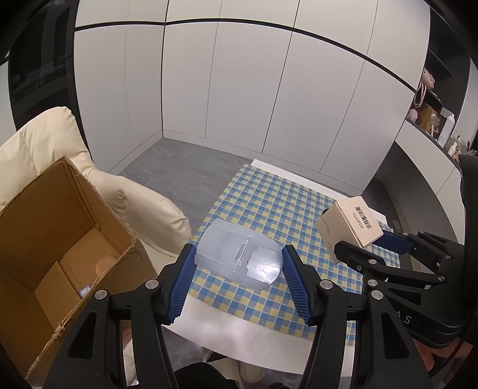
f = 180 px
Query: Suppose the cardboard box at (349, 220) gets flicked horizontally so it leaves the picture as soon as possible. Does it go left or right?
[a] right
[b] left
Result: [a]
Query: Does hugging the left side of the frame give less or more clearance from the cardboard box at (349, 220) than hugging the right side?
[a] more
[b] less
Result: [a]
